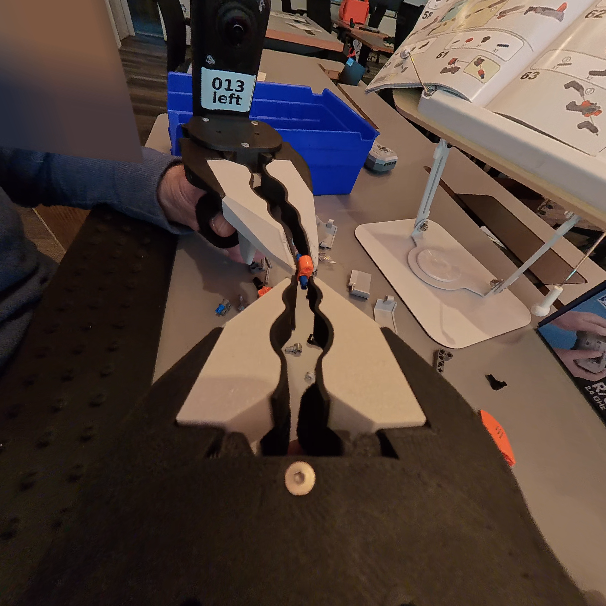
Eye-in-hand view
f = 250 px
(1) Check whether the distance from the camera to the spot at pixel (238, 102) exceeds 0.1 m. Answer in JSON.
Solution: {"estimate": true}
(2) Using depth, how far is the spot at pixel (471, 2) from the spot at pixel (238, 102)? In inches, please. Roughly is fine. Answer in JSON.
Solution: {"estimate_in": 11}
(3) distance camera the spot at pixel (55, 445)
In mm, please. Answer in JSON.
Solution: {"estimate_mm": 162}
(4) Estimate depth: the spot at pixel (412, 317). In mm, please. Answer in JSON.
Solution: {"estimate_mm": 304}
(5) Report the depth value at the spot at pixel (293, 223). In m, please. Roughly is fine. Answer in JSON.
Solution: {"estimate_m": 0.17}
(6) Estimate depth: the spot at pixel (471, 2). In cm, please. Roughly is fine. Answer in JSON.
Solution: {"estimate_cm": 26}
